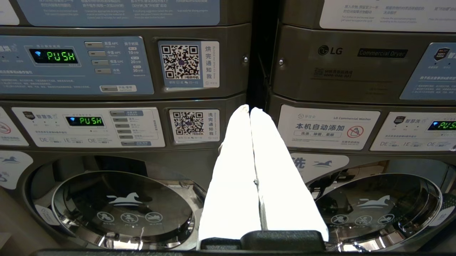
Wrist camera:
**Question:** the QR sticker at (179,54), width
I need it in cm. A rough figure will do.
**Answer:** It's about 6 centimeters across.

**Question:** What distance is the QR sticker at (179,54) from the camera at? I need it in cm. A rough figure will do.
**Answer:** The QR sticker at (179,54) sits about 39 centimeters away.

